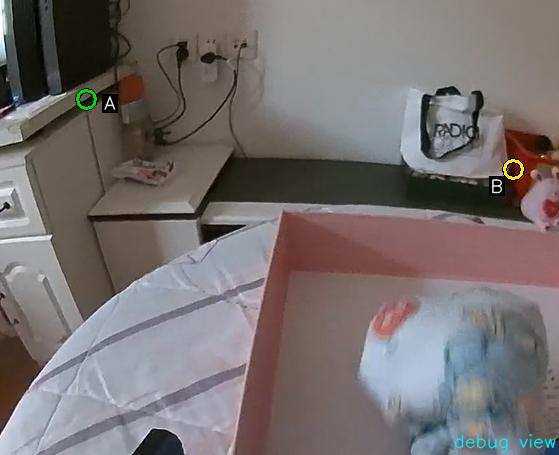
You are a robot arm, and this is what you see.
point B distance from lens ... 1076 mm.
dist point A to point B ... 1180 mm.
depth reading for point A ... 1096 mm.
